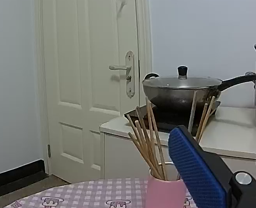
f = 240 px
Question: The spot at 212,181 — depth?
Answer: roughly 8.9cm

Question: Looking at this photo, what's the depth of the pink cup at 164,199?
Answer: roughly 43.2cm

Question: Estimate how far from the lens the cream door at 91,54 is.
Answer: roughly 146.1cm

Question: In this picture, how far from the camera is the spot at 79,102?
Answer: roughly 160.1cm

